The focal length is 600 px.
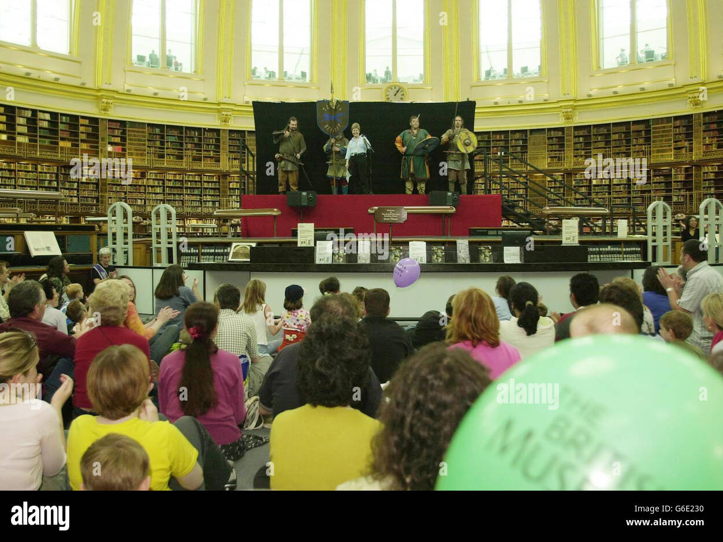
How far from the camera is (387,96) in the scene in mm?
15169

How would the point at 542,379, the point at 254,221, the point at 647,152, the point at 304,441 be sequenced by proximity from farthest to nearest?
the point at 647,152 → the point at 254,221 → the point at 304,441 → the point at 542,379

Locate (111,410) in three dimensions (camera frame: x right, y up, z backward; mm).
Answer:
(-730, -407, -1737)

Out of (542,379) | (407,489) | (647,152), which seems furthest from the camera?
(647,152)

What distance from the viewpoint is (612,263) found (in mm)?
6777

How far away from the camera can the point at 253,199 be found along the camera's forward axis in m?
10.1

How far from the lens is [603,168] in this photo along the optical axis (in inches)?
556

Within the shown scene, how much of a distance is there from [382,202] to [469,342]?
25.3 feet

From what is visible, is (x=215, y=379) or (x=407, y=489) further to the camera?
(x=215, y=379)

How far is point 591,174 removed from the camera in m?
14.3

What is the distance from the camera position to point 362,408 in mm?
2201

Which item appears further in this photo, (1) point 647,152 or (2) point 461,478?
(1) point 647,152

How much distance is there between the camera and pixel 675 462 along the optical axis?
2.40 ft

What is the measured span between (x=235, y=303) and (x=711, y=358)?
2.75 metres

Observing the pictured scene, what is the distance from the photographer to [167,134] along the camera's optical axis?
14546mm

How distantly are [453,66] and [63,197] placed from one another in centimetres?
970

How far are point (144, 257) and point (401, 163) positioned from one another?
5.02 m

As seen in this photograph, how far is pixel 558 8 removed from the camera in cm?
1462

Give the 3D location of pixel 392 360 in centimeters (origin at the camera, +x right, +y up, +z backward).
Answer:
(16, -46, -309)

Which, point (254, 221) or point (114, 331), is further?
point (254, 221)

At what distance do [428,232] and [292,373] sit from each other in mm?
7535

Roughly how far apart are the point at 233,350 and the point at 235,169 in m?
12.2

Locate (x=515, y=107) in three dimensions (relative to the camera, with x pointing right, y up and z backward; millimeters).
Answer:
(3845, 4083, -14870)
